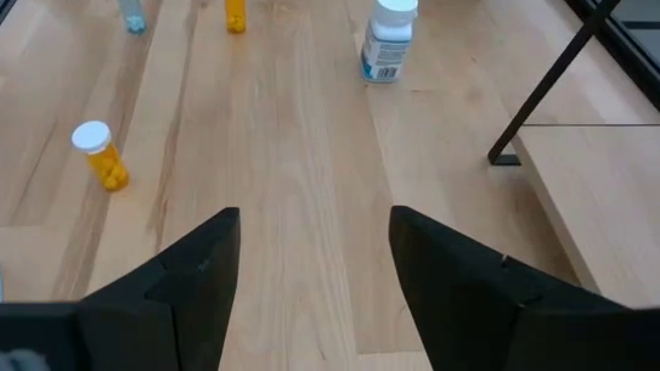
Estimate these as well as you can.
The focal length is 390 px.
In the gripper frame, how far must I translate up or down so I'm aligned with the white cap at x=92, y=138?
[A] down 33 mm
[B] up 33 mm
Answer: A
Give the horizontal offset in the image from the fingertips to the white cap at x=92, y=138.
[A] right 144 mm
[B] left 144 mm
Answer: B
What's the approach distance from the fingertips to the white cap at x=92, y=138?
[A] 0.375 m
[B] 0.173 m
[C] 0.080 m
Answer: B
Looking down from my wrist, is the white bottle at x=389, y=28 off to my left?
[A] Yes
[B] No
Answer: B
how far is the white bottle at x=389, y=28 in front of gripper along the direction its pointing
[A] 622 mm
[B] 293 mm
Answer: B
